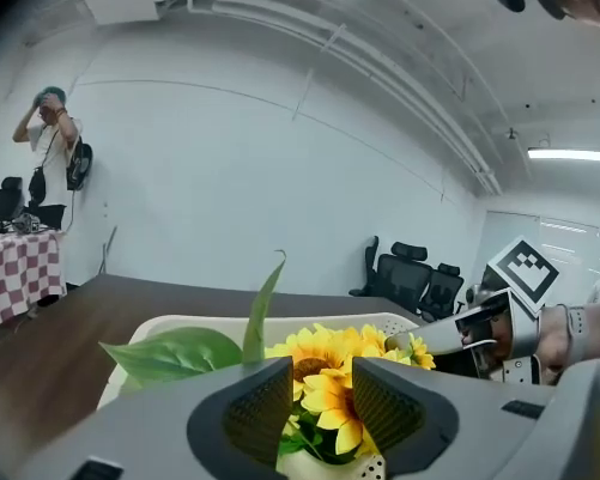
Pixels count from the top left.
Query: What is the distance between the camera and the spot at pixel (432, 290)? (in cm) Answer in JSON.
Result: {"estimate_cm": 205.1}
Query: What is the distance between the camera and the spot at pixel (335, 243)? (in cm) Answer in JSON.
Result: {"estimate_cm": 184.9}
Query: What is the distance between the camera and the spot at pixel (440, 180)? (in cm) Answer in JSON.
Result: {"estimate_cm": 220.9}
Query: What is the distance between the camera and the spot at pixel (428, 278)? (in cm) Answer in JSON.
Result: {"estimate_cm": 127.1}
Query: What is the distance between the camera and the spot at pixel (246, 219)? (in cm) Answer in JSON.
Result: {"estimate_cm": 160.1}
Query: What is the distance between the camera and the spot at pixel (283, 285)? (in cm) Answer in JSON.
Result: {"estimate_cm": 175.3}
